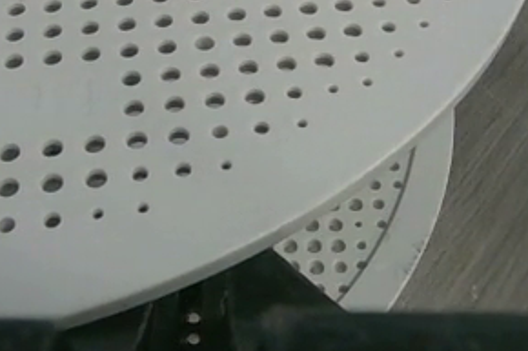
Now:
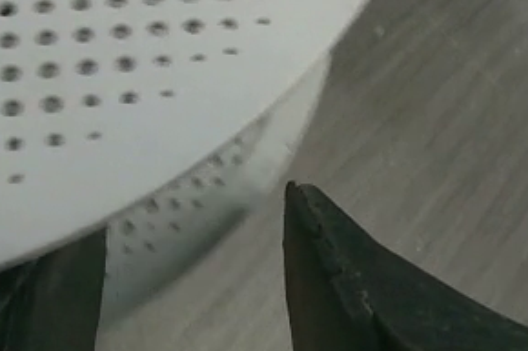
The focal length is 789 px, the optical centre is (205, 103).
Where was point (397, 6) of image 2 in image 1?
hidden
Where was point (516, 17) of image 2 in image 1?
out of view
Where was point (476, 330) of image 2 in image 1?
on the gripper
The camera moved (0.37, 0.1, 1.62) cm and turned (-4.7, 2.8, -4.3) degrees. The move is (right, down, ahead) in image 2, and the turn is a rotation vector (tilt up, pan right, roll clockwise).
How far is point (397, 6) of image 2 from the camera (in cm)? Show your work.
In image 1: hidden, so can't triangulate
Depth by eye: about 28.5 cm
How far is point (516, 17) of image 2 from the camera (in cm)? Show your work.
In image 1: out of view, so can't triangulate
Depth by eye: about 31.0 cm
